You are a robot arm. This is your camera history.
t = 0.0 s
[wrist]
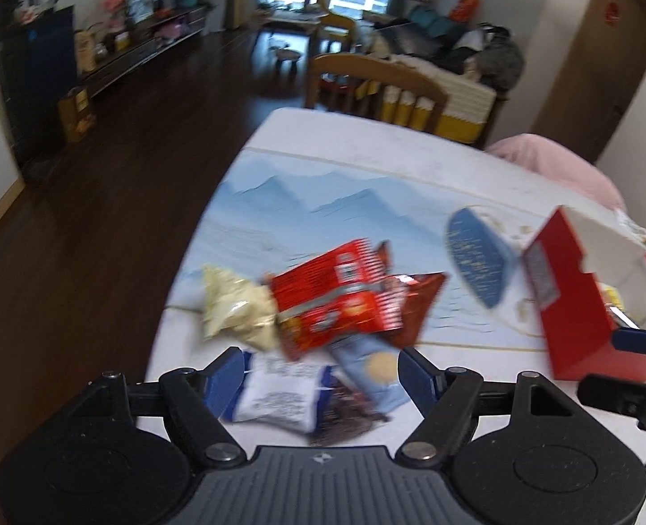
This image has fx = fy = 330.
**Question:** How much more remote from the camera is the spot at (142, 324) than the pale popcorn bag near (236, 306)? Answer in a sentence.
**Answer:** From the camera, the spot at (142, 324) is more distant than the pale popcorn bag near (236, 306) by 0.772 m.

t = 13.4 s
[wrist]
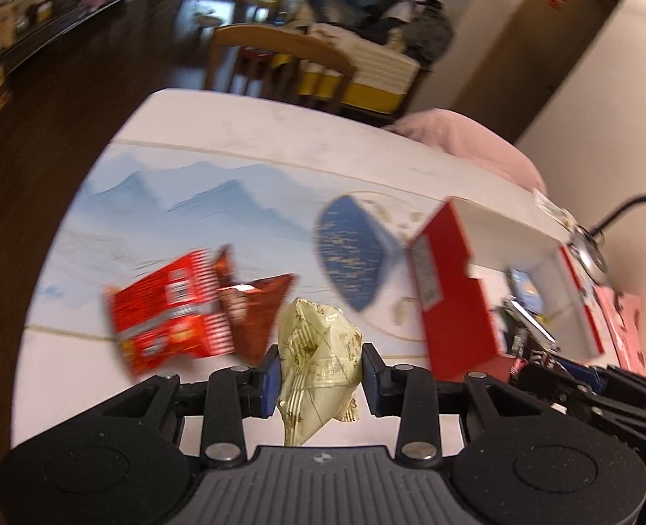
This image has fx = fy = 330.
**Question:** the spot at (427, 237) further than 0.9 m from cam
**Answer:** No

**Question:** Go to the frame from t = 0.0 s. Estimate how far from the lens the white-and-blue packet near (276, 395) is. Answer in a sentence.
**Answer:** The image puts the white-and-blue packet near (276, 395) at a depth of 0.248 m.

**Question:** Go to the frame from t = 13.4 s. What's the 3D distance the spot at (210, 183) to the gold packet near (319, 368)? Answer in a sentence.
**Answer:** The real-world distance between the spot at (210, 183) and the gold packet near (319, 368) is approximately 0.348 m.

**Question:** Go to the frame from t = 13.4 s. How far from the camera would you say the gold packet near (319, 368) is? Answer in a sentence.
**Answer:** The scene depth at the gold packet near (319, 368) is 0.128 m.

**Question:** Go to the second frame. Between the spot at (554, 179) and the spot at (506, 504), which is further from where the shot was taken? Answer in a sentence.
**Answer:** Measured from the camera, the farther of the spot at (506, 504) and the spot at (554, 179) is the spot at (554, 179).

